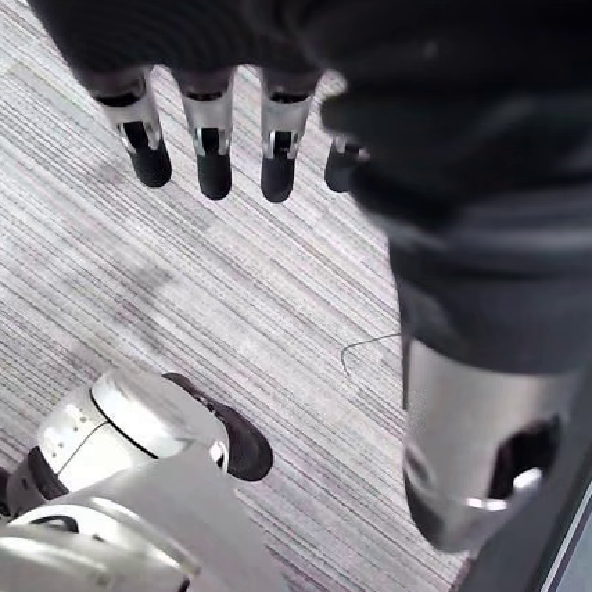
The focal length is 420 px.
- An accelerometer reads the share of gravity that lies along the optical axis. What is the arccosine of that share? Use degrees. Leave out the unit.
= 17
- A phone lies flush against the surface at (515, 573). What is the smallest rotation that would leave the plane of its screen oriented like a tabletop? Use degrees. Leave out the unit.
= 83
